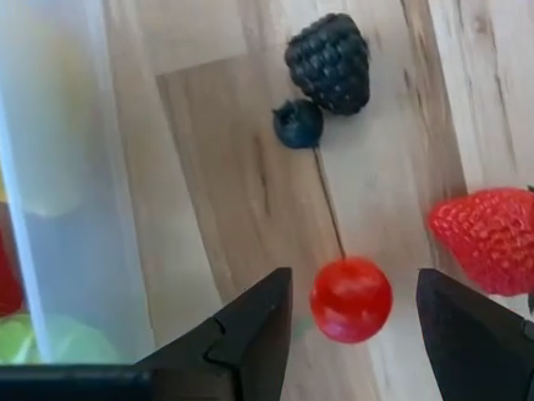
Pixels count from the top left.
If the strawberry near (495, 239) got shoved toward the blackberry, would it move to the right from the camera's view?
No
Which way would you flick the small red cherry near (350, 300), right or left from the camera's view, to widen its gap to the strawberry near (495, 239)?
Left
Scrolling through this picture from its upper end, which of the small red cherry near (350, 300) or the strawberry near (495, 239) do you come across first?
The strawberry
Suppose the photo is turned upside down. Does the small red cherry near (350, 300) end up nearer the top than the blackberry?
Yes
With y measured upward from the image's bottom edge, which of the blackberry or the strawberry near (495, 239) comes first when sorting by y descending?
The blackberry
